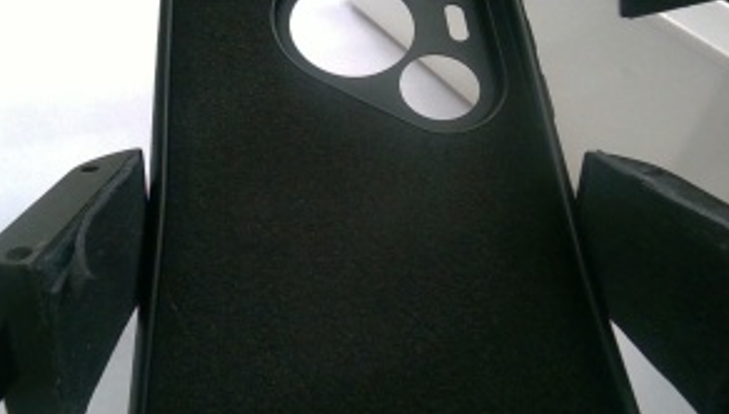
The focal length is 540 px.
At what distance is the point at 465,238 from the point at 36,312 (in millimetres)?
68

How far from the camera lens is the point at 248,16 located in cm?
11.0

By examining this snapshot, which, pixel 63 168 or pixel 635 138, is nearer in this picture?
pixel 63 168

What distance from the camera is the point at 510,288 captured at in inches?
3.81

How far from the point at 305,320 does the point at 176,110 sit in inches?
1.81

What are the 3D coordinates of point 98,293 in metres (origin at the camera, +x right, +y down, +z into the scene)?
(-0.037, 0.012, 0.073)

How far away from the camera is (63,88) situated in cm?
21.4

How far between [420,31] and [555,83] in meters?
0.183

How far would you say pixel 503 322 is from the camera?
95 mm

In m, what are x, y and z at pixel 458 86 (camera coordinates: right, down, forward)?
(0.054, -0.072, 0.325)

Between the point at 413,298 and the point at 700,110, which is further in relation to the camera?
the point at 700,110

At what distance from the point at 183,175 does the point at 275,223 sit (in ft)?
0.063

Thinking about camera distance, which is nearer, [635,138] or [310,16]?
[635,138]

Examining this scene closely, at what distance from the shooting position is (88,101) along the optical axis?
0.704 ft

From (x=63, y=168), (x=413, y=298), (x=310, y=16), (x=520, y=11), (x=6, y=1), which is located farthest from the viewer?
(x=310, y=16)

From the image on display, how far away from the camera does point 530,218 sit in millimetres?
102

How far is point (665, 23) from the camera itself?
23.9cm

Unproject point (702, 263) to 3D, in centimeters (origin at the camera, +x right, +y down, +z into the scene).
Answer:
(4.4, 0.7, 7.7)

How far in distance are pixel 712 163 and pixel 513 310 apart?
199 mm

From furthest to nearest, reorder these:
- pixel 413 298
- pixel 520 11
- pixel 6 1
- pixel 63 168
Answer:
pixel 6 1 > pixel 63 168 > pixel 520 11 > pixel 413 298

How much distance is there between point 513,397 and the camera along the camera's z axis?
91 millimetres

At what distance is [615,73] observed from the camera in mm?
262
